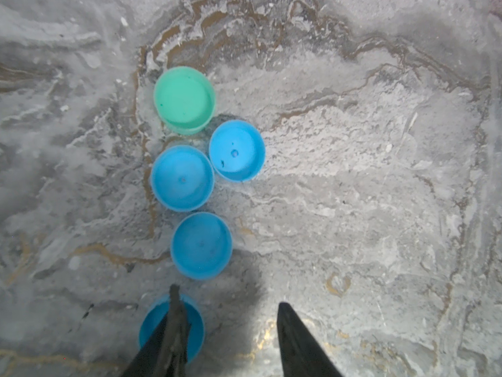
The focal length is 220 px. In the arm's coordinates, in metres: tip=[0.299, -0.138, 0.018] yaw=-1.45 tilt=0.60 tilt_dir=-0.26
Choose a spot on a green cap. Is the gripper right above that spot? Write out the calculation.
Green cap: at (185, 98)
Going straight down, the gripper lands at: (227, 307)
Offset right in the image ≈ -0.021 m
Offset up in the image ≈ 0.087 m
Image right, in the arm's axes = (cos(yaw), sin(yaw)) = (cos(-1.45), sin(-1.45)) = (0.121, -0.993)
Image up, in the arm's axes = (-sin(yaw), cos(yaw)) = (0.993, 0.121)
Move = offset right × image right + offset up × image up = -0.021 × (0.121, -0.993) + 0.087 × (0.993, 0.121) = (0.084, 0.031) m
New position = tip + move = (0.299, -0.138) + (0.084, 0.031) = (0.383, -0.107) m
Distance to move = √(0.084² + 0.031²) = 0.090 m
Lined up (within 0.02 m)? 0.090 ≥ 0.02, so no
